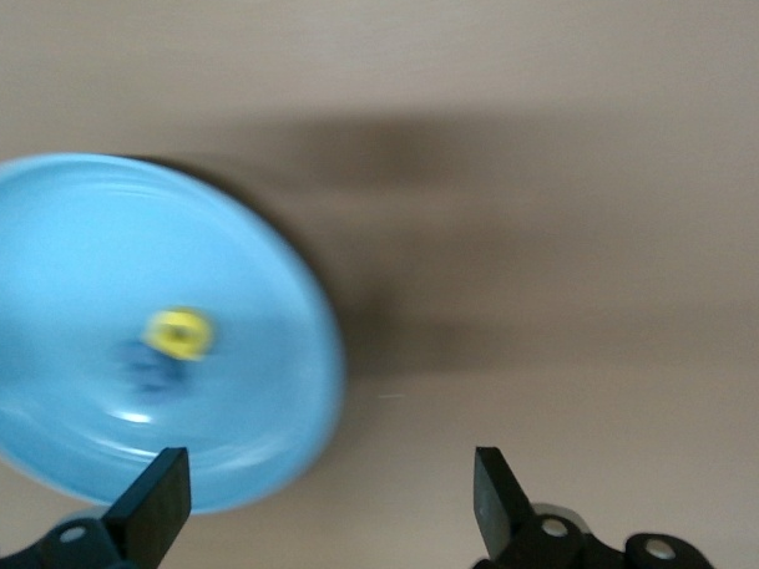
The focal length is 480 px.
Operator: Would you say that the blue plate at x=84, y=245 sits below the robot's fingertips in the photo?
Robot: No.
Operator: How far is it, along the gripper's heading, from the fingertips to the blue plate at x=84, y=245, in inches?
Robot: The remaining forward travel before the fingers are even with the blue plate is 2.7 in.
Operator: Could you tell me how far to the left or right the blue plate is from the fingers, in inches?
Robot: The lateral move that lines the hand up with the blue plate is 4.8 in to the left.
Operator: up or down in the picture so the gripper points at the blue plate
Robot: The gripper, to aim squarely at the blue plate, must move in the image up.
